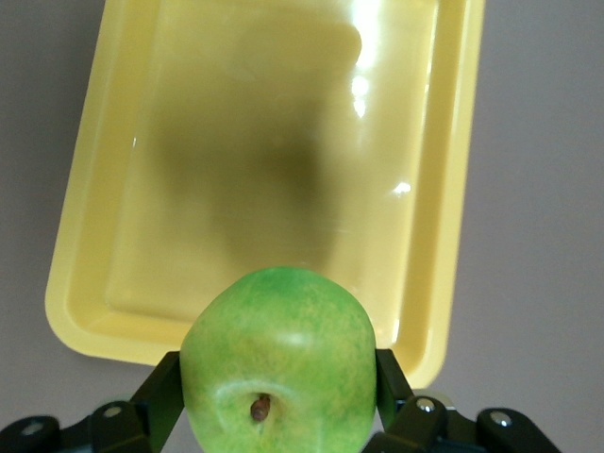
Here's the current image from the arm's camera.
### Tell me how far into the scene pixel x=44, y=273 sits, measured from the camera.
That's 26.5 centimeters.

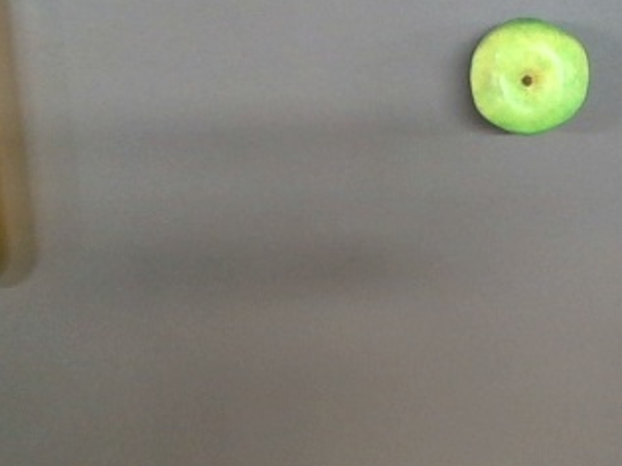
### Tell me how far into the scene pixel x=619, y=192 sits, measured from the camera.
That's 54.6 centimeters.

